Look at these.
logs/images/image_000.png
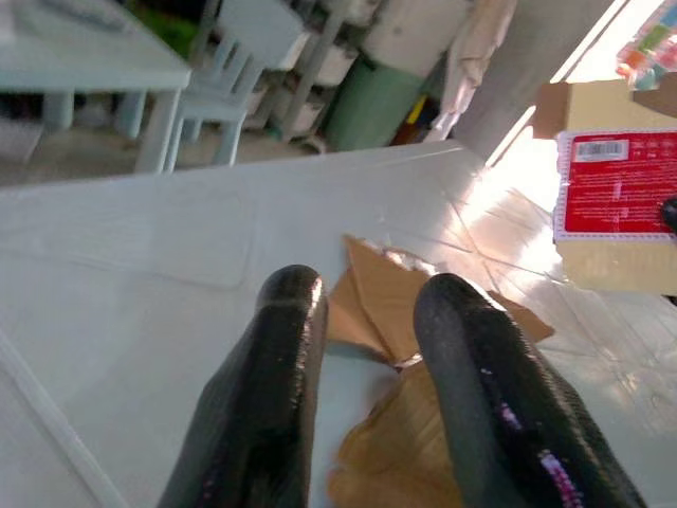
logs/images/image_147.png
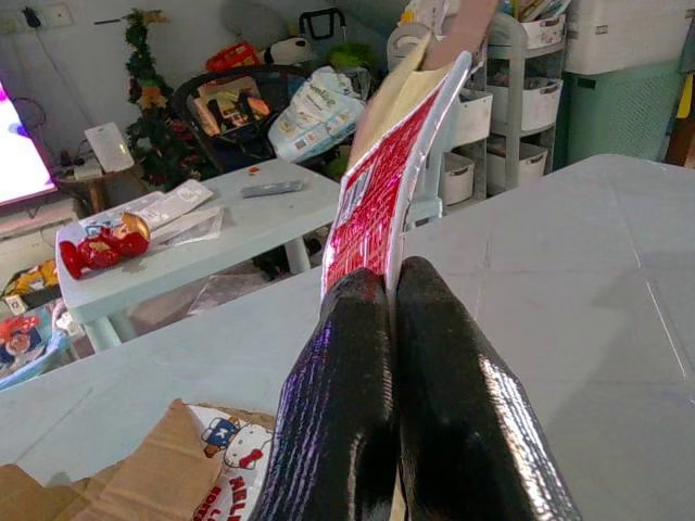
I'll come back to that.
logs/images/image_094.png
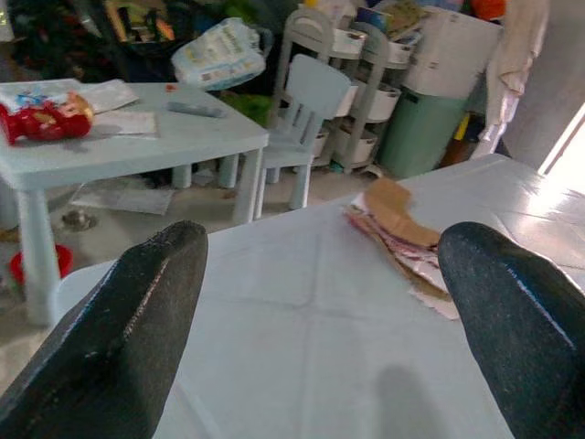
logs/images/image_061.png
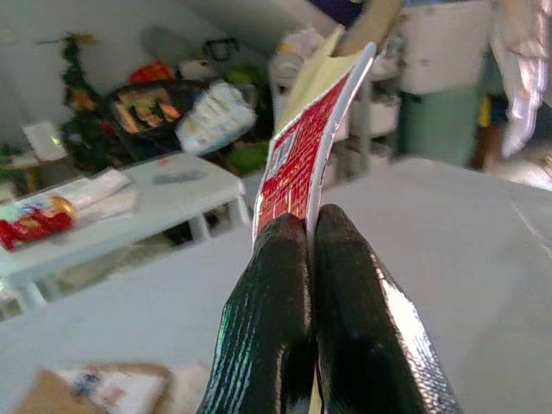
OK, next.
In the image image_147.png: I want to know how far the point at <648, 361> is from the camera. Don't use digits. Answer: twenty-four centimetres
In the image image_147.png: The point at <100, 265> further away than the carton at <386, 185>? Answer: yes
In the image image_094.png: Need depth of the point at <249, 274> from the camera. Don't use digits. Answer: twenty-four centimetres
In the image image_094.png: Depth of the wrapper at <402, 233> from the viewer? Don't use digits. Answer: thirty-three centimetres
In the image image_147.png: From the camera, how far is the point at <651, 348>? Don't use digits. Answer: twenty-five centimetres
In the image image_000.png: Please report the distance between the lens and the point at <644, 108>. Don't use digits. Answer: thirty-one centimetres
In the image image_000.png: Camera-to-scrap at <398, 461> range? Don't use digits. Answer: seventeen centimetres
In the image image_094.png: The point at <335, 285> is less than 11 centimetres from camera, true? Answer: no
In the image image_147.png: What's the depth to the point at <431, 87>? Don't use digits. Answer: twelve centimetres
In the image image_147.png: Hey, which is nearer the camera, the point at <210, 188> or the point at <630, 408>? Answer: the point at <630, 408>
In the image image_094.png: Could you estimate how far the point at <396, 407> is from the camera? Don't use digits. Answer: eighteen centimetres
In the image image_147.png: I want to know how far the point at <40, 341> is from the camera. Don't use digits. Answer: one hundred twenty-nine centimetres
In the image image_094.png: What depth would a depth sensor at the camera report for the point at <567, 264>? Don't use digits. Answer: thirty-seven centimetres
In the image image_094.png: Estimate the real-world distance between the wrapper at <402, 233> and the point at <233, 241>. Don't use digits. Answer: fifteen centimetres
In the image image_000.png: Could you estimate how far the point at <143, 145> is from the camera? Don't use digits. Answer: one hundred twelve centimetres
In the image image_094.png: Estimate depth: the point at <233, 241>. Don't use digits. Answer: twenty-six centimetres
